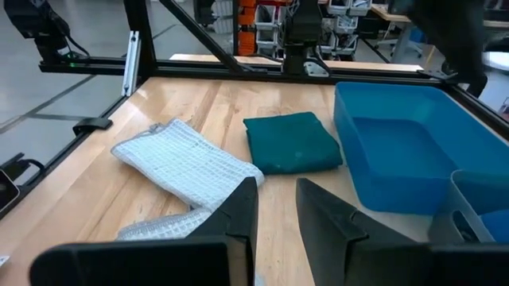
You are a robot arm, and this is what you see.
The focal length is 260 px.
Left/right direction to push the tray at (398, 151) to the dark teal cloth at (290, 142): left.
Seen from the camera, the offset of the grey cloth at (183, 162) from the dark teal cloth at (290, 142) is 15 cm left, 3 cm down and 4 cm back.
